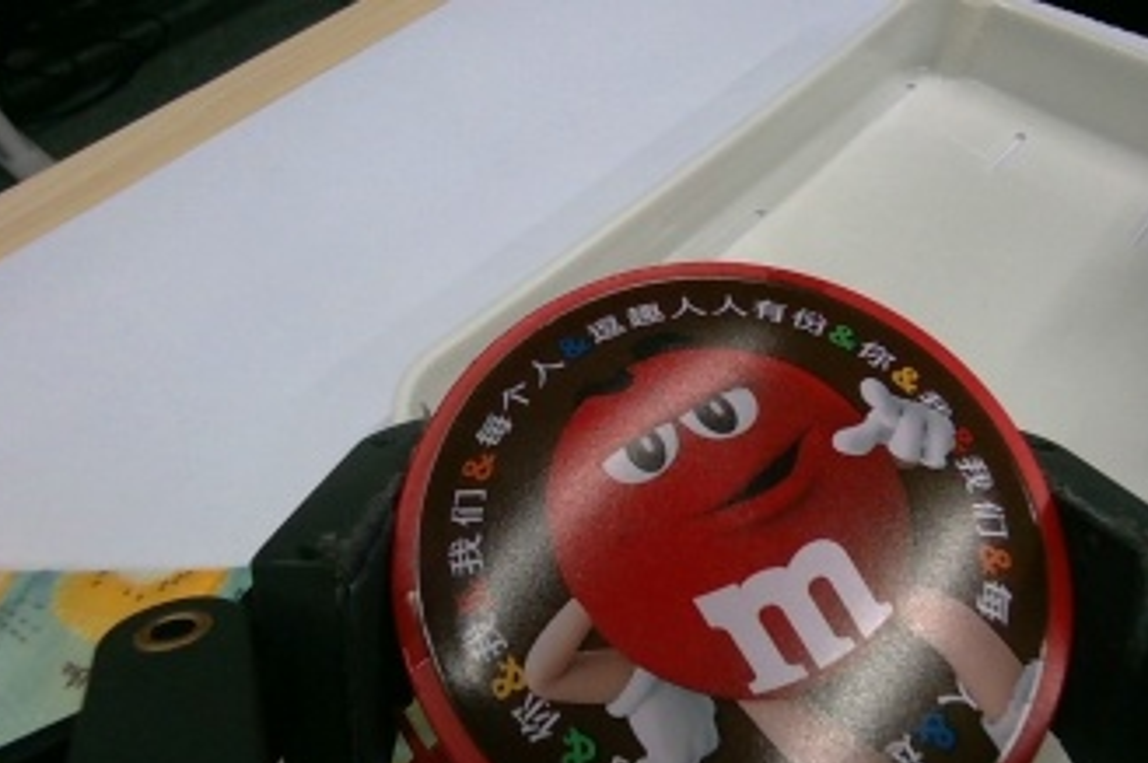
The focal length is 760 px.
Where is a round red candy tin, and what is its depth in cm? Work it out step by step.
Position in the image: (733, 593)
Edge pixels: (397, 549), (1062, 549)
Size in pixels = 1062 - 397 = 665 px
True size ≈ 6.6 cm
Depth = focal length * true size / size in pixels = 760 * 6.6 / 665 = 7.5 cm
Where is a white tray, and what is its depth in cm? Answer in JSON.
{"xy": [1013, 169], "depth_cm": 32.4}
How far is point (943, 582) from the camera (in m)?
0.07
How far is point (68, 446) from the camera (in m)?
0.26
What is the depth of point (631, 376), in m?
0.08
